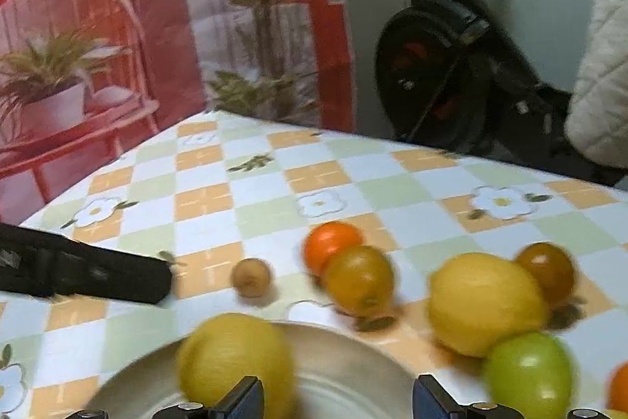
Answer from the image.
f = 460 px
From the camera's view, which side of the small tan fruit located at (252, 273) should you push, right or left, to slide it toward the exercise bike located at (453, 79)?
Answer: left
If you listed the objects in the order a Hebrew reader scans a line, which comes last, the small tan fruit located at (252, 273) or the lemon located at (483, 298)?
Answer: the small tan fruit
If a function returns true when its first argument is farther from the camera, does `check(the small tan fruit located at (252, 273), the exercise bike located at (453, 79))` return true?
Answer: no
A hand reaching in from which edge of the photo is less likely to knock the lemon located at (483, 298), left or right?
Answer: left
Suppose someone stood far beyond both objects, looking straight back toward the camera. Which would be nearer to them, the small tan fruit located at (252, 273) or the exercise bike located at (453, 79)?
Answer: the exercise bike
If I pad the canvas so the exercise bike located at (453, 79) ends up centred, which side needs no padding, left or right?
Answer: left
